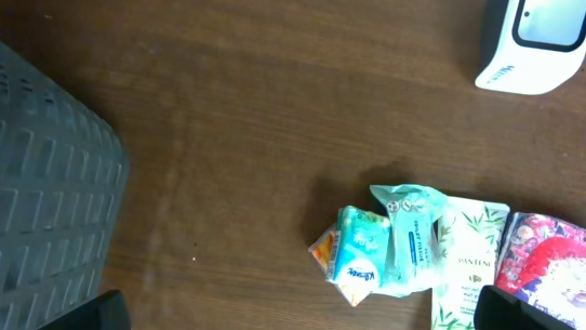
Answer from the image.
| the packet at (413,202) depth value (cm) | 36 |
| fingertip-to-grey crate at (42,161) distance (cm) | 22 |
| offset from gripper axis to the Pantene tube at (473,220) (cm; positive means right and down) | [+18, +13] |
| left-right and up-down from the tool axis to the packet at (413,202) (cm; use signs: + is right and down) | [+11, +10] |
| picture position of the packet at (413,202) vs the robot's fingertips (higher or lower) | higher |
